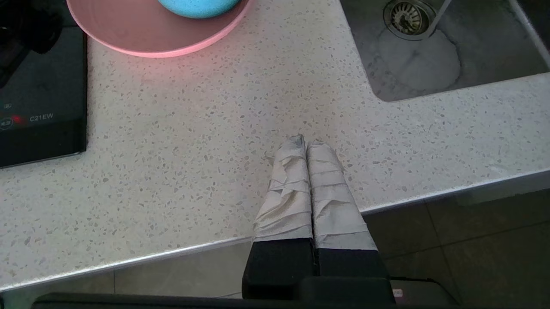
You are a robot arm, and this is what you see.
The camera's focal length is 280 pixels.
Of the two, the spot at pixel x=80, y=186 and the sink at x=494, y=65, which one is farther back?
sink at x=494, y=65
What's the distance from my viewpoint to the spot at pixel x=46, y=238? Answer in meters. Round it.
0.25
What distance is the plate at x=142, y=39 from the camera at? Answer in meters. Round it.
0.30
